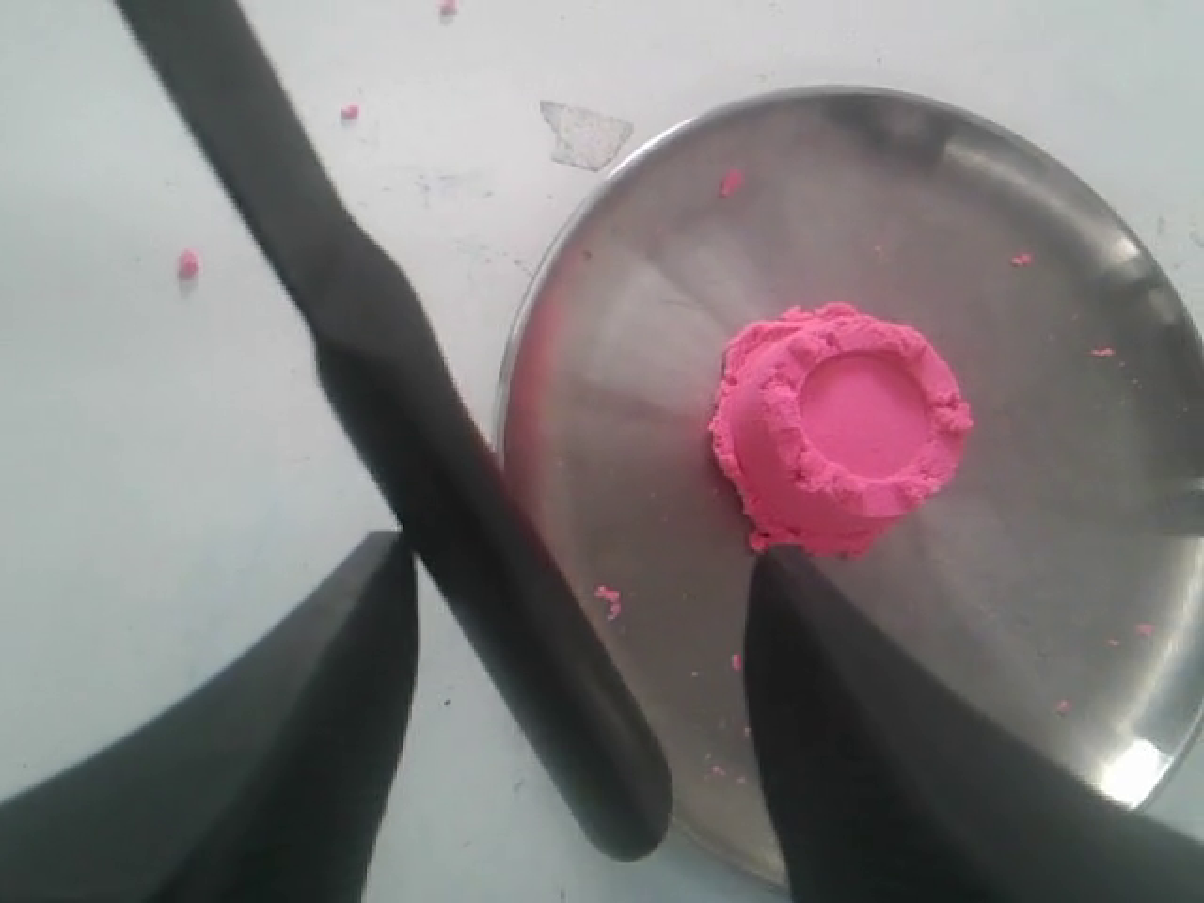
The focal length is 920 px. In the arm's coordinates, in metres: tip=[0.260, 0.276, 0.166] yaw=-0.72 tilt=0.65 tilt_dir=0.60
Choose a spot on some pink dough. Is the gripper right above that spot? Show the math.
Pink dough: at (841, 427)
Where the gripper would land: (486, 658)
Error right in the picture ~ 0.091 m
Error up in the picture ~ 0.062 m
Picture right, in the arm's axes = (cos(yaw), sin(yaw)) = (cos(-0.72), sin(-0.72)) = (0.752, -0.659)
Picture up, in the arm's axes = (-sin(yaw), cos(yaw)) = (0.659, 0.752)
Move = error right * picture right + error up * picture up = 0.091 * (0.752, -0.659) + 0.062 * (0.659, 0.752) = (0.109, -0.013) m
Goal = tip + move = (0.260, 0.276) + (0.109, -0.013) = (0.369, 0.263) m
Length of the move = sqrt(0.109**2 + (-0.013)**2) = 0.110 m
Lined up (within 0.02 m)? 0.110 >= 0.02, so no
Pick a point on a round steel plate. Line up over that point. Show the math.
Round steel plate: at (1054, 243)
Where the gripper would land: (486, 658)
Error right in the picture ~ 0.184 m
Error up in the picture ~ 0.139 m
Picture right, in the arm's axes = (cos(yaw), sin(yaw)) = (cos(-0.72), sin(-0.72)) = (0.752, -0.659)
Picture up, in the arm's axes = (-sin(yaw), cos(yaw)) = (0.659, 0.752)
Move = error right * picture right + error up * picture up = 0.184 * (0.752, -0.659) + 0.139 * (0.659, 0.752) = (0.230, -0.017) m
Goal = tip + move = (0.260, 0.276) + (0.230, -0.017) = (0.490, 0.259) m
Length of the move = sqrt(0.230**2 + (-0.017)**2) = 0.231 m
Lined up to begin with (within 0.02 m)? 0.231 >= 0.02, so no
